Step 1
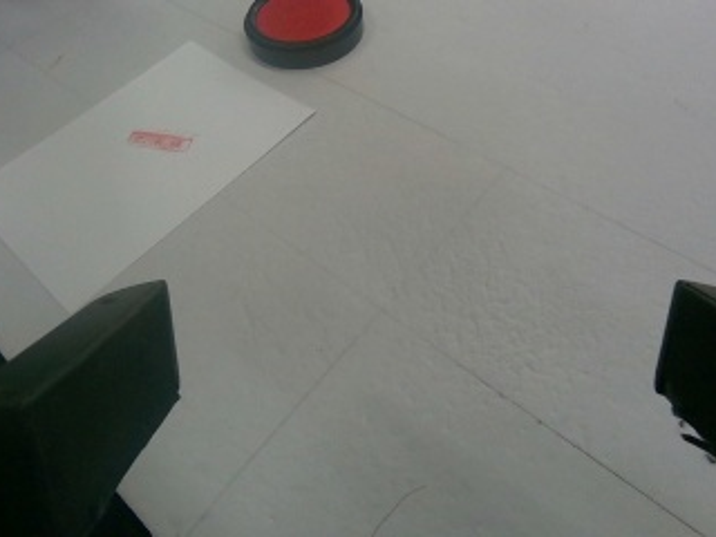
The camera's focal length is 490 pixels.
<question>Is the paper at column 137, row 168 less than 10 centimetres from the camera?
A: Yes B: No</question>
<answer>B: No</answer>
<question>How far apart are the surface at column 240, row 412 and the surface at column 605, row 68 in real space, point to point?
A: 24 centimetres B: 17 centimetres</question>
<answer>A: 24 centimetres</answer>
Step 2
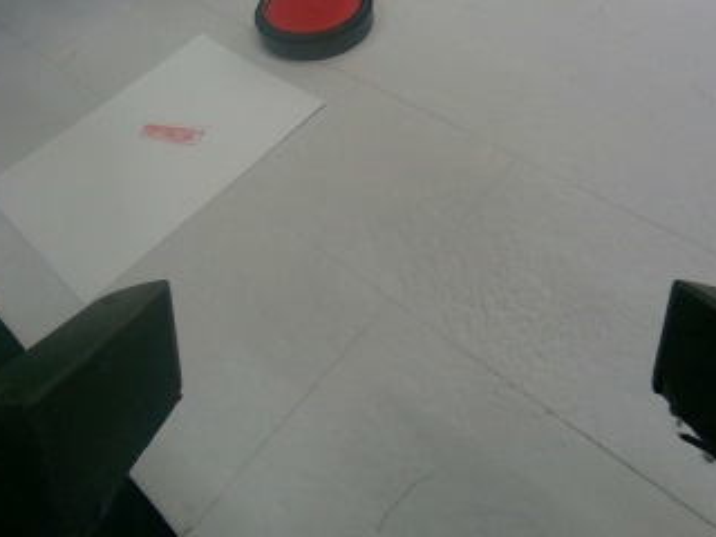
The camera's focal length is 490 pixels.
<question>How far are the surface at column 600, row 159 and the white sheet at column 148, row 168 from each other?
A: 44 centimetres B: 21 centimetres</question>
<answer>B: 21 centimetres</answer>
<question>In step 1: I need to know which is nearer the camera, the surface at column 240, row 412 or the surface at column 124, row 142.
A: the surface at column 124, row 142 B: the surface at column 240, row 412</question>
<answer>B: the surface at column 240, row 412</answer>
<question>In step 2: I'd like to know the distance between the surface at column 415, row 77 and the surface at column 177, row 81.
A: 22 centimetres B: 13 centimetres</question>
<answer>B: 13 centimetres</answer>
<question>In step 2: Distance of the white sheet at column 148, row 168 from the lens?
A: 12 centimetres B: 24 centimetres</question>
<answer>B: 24 centimetres</answer>
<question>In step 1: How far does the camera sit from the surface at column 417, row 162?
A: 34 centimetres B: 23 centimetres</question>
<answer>B: 23 centimetres</answer>
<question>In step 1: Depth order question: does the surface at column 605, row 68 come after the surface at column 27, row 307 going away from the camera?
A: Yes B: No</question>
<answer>A: Yes</answer>
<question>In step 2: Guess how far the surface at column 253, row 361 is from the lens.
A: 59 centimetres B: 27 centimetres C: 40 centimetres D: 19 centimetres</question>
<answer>D: 19 centimetres</answer>
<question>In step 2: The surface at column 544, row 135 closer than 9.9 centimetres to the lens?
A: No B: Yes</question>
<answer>A: No</answer>
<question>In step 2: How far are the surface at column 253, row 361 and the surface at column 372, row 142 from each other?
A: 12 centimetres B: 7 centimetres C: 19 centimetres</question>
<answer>A: 12 centimetres</answer>
